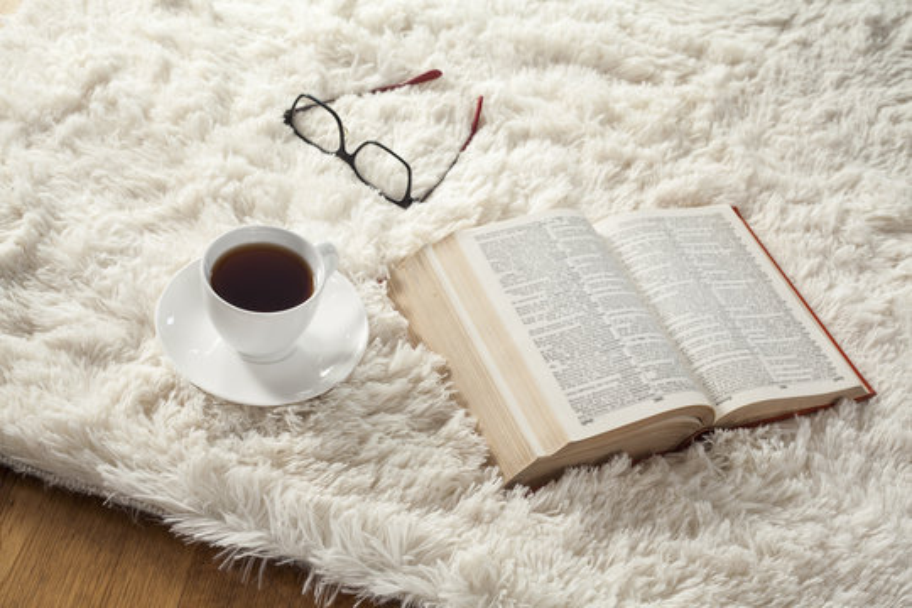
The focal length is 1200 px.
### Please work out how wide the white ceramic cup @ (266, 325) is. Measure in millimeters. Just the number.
86

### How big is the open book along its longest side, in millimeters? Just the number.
320

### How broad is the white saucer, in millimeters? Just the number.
138

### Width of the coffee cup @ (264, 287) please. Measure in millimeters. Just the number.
86

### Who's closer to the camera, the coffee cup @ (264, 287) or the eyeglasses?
coffee cup

